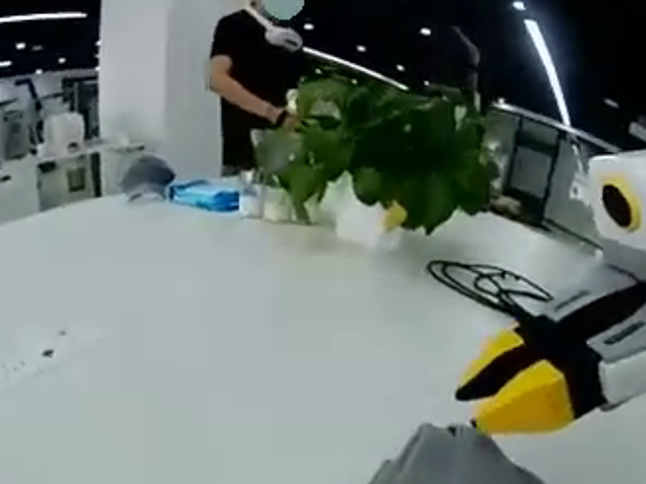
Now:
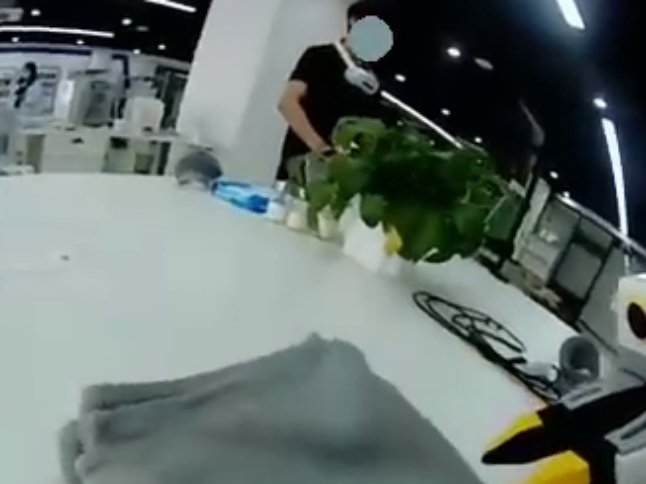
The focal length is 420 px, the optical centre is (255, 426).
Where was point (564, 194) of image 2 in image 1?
[498, 100]
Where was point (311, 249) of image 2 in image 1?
[301, 241]
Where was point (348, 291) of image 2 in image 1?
[371, 288]
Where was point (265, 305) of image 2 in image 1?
[305, 346]
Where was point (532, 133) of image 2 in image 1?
[469, 54]
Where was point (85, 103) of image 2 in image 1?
[3, 137]
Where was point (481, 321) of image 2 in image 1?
[498, 276]
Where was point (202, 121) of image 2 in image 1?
[125, 121]
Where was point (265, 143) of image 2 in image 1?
[200, 126]
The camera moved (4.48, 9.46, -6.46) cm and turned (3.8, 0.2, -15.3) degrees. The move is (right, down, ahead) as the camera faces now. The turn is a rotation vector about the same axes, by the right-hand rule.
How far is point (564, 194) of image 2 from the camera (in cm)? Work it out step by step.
In image 1: (498, 100)
Lens distortion: too large to triangulate
Depth ≈ 415.6 cm
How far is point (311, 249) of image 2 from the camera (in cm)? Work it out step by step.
In image 1: (301, 241)
Lens distortion: too large to triangulate
Depth ≈ 68.4 cm
